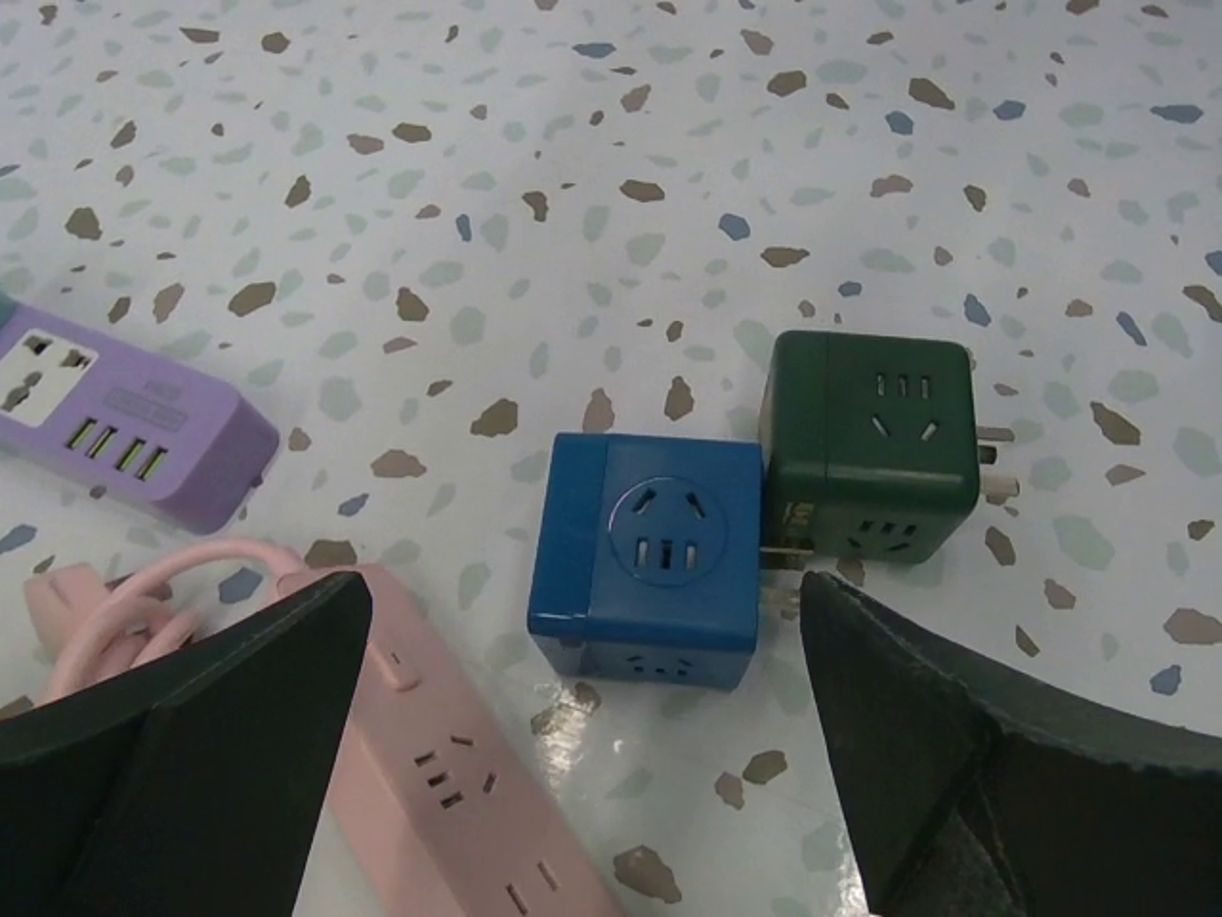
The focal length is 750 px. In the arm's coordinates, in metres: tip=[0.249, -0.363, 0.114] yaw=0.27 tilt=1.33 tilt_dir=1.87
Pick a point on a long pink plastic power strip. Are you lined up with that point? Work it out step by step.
Long pink plastic power strip: at (451, 830)
Going straight down, the gripper lands at: (608, 653)
Offset right in the picture ≈ -0.040 m
Offset up in the picture ≈ -0.042 m
Picture right, in the arm's axes = (cos(yaw), sin(yaw)) = (cos(0.27), sin(0.27)) = (0.964, 0.267)
Picture up, in the arm's axes = (-sin(yaw), cos(yaw)) = (-0.267, 0.964)
Move = offset right · picture right + offset up · picture up = -0.040 · (0.964, 0.267) + (-0.042) · (-0.267, 0.964) = (-0.027, -0.051) m
Target = tip + move = (0.249, -0.363) + (-0.027, -0.051) = (0.222, -0.414) m
Length of the move = √((-0.027)² + (-0.051)²) = 0.058 m
Lined up (within 0.02 m)? 0.058 ≥ 0.02, so no
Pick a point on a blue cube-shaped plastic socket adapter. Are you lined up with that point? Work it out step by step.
Blue cube-shaped plastic socket adapter: at (646, 562)
Going straight down, the gripper lands at: (608, 653)
Offset right in the picture ≈ 0.010 m
Offset up in the picture ≈ 0.021 m
Picture right, in the arm's axes = (cos(yaw), sin(yaw)) = (cos(0.27), sin(0.27)) = (0.964, 0.267)
Picture up, in the arm's axes = (-sin(yaw), cos(yaw)) = (-0.267, 0.964)
Move = offset right · picture right + offset up · picture up = 0.010 · (0.964, 0.267) + 0.021 · (-0.267, 0.964) = (0.004, 0.023) m
Target = tip + move = (0.249, -0.363) + (0.004, 0.023) = (0.253, -0.340) m
Length of the move = √(0.004² + 0.023²) = 0.023 m
Lined up (within 0.02 m)? 0.023 ≥ 0.02, so no
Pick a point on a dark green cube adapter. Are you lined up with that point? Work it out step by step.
Dark green cube adapter: at (871, 440)
Going straight down, the gripper lands at: (608, 653)
Offset right in the picture ≈ 0.073 m
Offset up in the picture ≈ 0.055 m
Picture right, in the arm's axes = (cos(yaw), sin(yaw)) = (cos(0.27), sin(0.27)) = (0.964, 0.267)
Picture up, in the arm's axes = (-sin(yaw), cos(yaw)) = (-0.267, 0.964)
Move = offset right · picture right + offset up · picture up = 0.073 · (0.964, 0.267) + 0.055 · (-0.267, 0.964) = (0.056, 0.073) m
Target = tip + move = (0.249, -0.363) + (0.056, 0.073) = (0.305, -0.290) m
Length of the move = √(0.056² + 0.073²) = 0.092 m
Lined up (within 0.02 m)? 0.092 ≥ 0.02, so no
